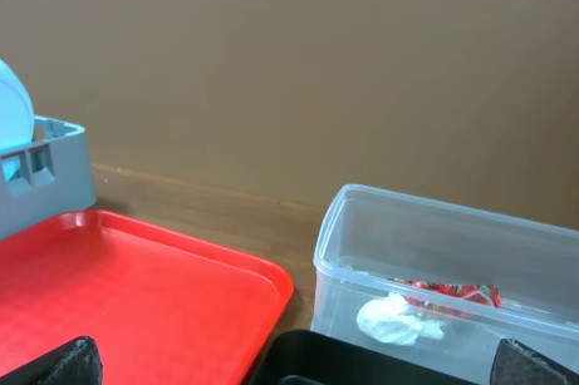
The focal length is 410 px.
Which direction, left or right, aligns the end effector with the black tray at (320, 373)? Right
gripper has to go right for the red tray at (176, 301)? No
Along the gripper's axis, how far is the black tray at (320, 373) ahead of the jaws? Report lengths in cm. 16.8 centimeters
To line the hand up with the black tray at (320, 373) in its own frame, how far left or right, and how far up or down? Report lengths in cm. Right: 1.8 centimeters, down: 18.2 centimeters
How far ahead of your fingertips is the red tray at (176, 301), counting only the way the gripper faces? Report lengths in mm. 243 millimeters
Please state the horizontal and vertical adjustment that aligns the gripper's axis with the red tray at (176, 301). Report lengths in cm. Left: 11.6 centimeters, down: 17.1 centimeters
